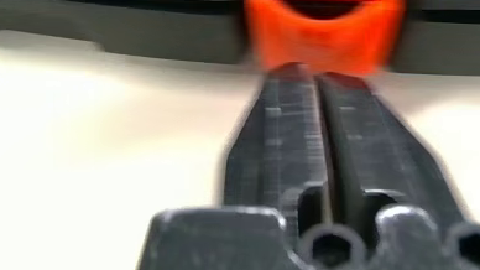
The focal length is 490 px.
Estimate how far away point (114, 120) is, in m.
0.12
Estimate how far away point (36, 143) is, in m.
0.12
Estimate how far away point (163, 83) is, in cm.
12.9
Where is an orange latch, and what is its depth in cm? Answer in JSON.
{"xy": [350, 42], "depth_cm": 9.3}
